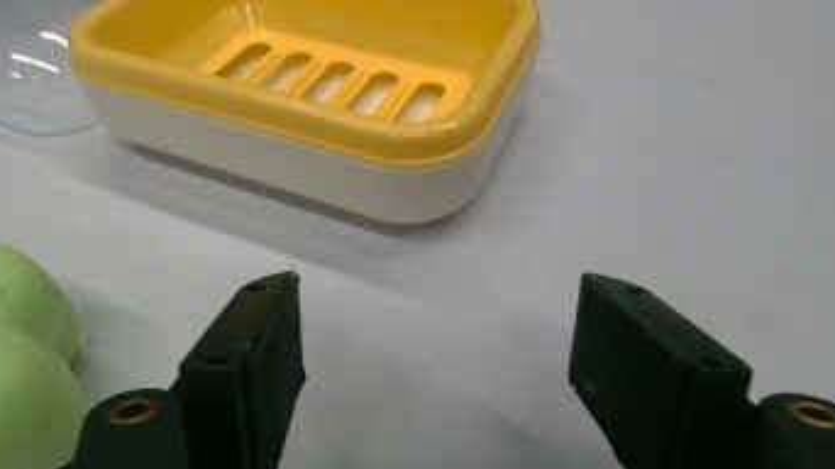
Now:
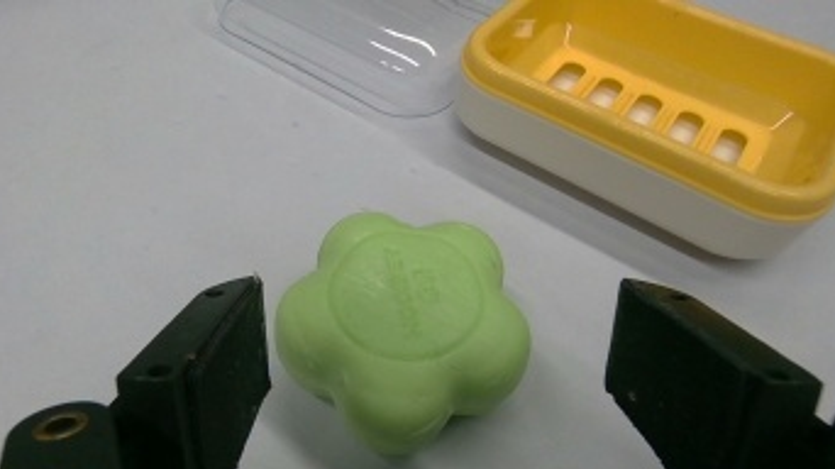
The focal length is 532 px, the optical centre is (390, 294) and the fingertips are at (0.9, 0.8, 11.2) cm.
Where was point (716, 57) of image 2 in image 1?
[396, 7]
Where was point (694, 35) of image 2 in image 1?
out of view
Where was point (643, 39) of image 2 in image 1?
[324, 4]
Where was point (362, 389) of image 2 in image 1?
out of view
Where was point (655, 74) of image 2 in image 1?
[347, 39]
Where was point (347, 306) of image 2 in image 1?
out of view
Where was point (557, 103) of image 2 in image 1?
[175, 83]
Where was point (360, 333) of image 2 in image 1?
out of view
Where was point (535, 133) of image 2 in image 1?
[161, 121]
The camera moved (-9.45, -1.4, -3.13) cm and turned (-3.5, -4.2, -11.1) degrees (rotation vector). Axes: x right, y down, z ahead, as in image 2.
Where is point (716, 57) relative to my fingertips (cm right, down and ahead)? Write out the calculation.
In image 1: (396, 7)
Lens distortion: small
With the camera's turn undone = (396, 7) rotated by (3.5, 4.2, 11.1) degrees = (497, -28)
Parallax in x = 497 - 716 = -219 px
Pixels from centre = 497 - 390 = 107 px
Depth = (focal length × move right - pixels from centre × move ahead) / parallax = (532 × (-9.45) - 107 × (-3.13)) / (-219) = (-5027.4 - (-334.91)) / (-219) = -4692.49 / (-219) = 21.4 cm
Right of the camera ≈ 13.2 cm
Down from the camera ≈ -9.7 cm
Offset = (right, down, depth) - fingertips = (13.2, -9.7, 21.4) - (0.9, 0.8, 11.2) = (12.3, -10.5, 10.2) cm
If I closed now, would that point be between the fingertips? no
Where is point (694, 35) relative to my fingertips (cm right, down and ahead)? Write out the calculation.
In image 1: out of view, so can't triangulate
Estimated depth ≈ 20.9 cm
Right of the camera ≈ 12.1 cm
Down from the camera ≈ -10.3 cm
Offset = (right, down, depth) - fingertips = (12.1, -10.3, 20.9) - (0.9, 0.8, 11.2) = (11.2, -11.1, 9.7) cm
If I closed now, would that point be between the fingertips? no
